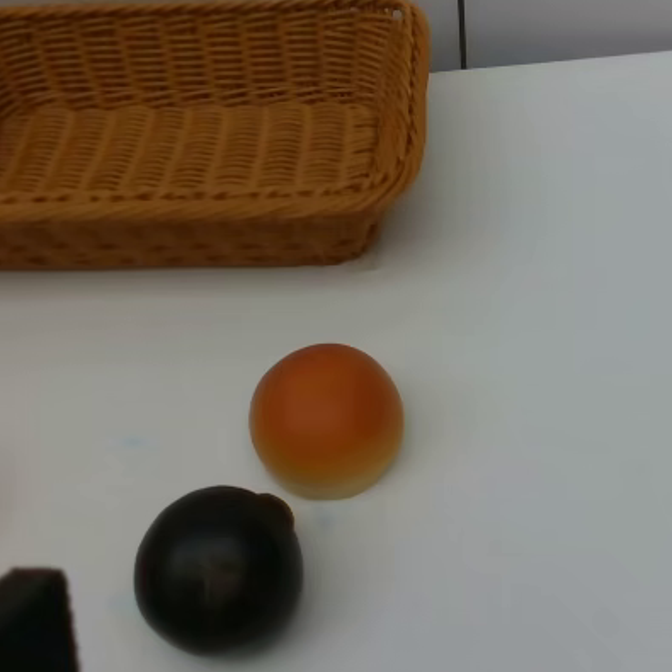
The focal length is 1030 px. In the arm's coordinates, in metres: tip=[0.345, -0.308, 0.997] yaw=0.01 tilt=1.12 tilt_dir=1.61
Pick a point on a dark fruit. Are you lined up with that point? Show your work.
Dark fruit: pixel (220, 569)
Where the gripper would land if lowered vertically: below the image
Offset right in the image ≈ -0.083 m
Offset up in the image ≈ 0.131 m
Image right, in the arm's axes = (cos(yaw), sin(yaw)) = (cos(0.01), sin(0.01)) = (1.000, 0.010)
Image up, in the arm's axes = (-sin(yaw), cos(yaw)) = (-0.010, 1.000)
Move = offset right × image right + offset up × image up = -0.083 × (1.000, 0.010) + 0.131 × (-0.010, 1.000) = (-0.084, 0.130) m
Target = tip + move = (0.345, -0.308) + (-0.084, 0.130) = (0.261, -0.178) m
Distance to move = √((-0.084)² + 0.130²) = 0.155 m
Lined up (within 0.02 m)? 0.155 ≥ 0.02, so no
